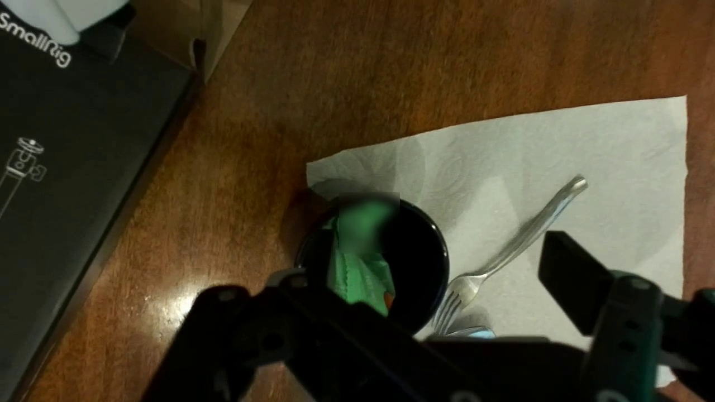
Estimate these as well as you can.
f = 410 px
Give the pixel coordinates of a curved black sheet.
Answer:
No curved black sheet in view, so I can't say.
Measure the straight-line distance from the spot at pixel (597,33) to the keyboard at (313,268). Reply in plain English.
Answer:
I don't see a keyboard.
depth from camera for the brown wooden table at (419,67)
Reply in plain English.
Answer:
The brown wooden table at (419,67) sits about 29.4 centimetres away.
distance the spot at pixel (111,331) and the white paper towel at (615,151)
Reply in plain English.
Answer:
I'd say 41.0 centimetres.
